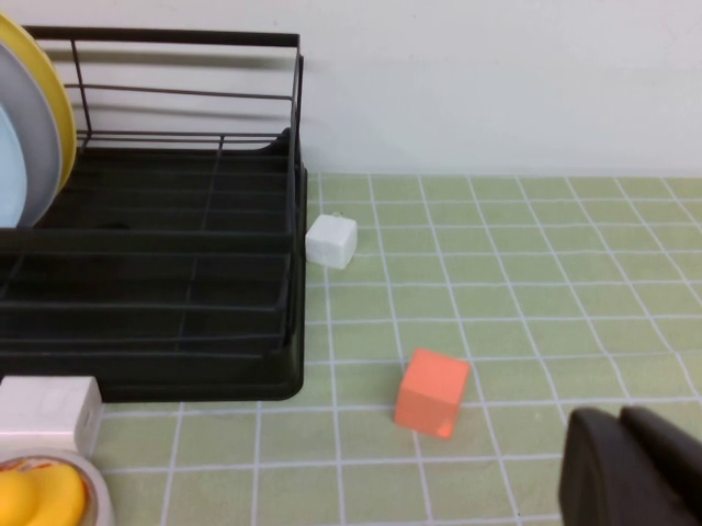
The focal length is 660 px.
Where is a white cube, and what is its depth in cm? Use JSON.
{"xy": [332, 236], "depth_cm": 55.2}
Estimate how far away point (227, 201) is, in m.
0.598
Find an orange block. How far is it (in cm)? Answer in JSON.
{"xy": [432, 386], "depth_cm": 41.4}
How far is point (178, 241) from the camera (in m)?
0.382
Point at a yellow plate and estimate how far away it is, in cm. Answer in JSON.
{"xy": [20, 43], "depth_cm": 46.6}
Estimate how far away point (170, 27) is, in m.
0.607
